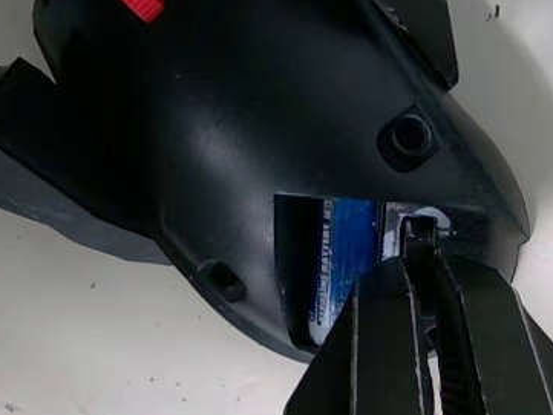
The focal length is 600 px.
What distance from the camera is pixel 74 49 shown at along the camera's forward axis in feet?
0.369

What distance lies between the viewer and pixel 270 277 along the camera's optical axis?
0.104m

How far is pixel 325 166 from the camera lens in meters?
0.095

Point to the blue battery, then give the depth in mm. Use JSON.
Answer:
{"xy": [337, 265], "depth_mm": 110}

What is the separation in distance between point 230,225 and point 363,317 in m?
0.032

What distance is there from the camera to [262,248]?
0.103m

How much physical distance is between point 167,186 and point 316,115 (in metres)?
0.029

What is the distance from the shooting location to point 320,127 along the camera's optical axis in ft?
0.310

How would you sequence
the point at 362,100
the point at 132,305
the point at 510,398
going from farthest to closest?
the point at 132,305 → the point at 362,100 → the point at 510,398

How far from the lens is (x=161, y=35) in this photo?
101 mm

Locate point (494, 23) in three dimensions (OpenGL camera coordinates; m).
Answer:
(0.040, 0.034, -0.109)

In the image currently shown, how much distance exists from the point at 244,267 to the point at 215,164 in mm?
18

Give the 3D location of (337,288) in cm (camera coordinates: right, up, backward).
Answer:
(1.1, -1.5, -11.1)

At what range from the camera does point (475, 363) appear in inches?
2.53

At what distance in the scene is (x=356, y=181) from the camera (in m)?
0.094

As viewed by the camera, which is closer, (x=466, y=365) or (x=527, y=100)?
(x=466, y=365)

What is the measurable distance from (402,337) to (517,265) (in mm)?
56

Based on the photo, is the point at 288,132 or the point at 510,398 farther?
the point at 288,132
